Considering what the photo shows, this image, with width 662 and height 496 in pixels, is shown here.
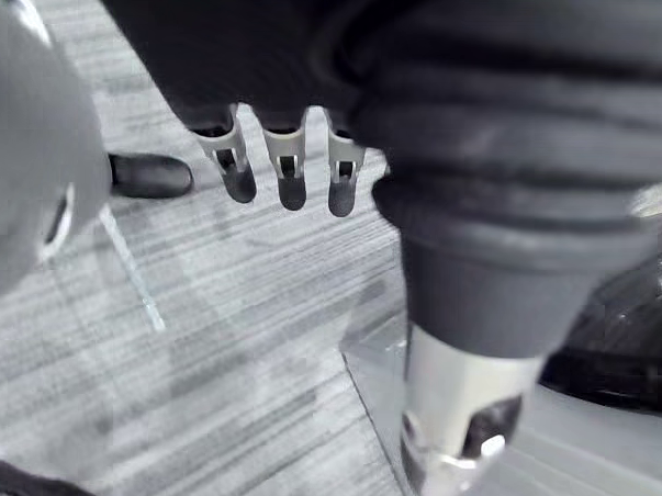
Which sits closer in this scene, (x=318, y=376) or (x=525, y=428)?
(x=525, y=428)

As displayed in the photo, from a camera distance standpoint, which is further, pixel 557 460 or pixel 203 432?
pixel 203 432

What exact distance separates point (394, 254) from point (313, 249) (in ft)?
0.601

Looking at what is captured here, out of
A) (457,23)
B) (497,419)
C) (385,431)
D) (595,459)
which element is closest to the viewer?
(457,23)

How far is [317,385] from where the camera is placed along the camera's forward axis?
624 mm

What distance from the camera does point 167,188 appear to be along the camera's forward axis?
1.846ft

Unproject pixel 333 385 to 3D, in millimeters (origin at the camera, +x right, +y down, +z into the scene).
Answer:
(3, 269, 634)

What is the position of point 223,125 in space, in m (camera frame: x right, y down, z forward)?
(-0.039, -0.044, 0.122)

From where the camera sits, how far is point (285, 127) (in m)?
0.124

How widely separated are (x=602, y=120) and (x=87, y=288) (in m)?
0.633

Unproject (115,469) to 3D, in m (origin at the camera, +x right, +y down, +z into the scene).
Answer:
(-0.334, 0.344, 0.500)

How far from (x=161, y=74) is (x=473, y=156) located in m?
0.069

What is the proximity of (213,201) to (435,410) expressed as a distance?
1.905 feet

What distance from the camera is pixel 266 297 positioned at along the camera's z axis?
0.608 m

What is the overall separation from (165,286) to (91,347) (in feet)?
0.446

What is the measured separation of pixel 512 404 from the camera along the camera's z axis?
7.1 cm

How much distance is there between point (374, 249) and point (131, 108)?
50.1cm

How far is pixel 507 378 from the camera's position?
65 millimetres

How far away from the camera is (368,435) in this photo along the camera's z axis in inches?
25.52

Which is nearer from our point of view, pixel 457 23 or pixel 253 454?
pixel 457 23

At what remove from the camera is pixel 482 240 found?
5.1cm

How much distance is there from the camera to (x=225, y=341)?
57.6 cm

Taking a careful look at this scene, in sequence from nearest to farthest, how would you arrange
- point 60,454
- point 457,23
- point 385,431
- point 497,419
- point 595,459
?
point 457,23, point 497,419, point 595,459, point 60,454, point 385,431
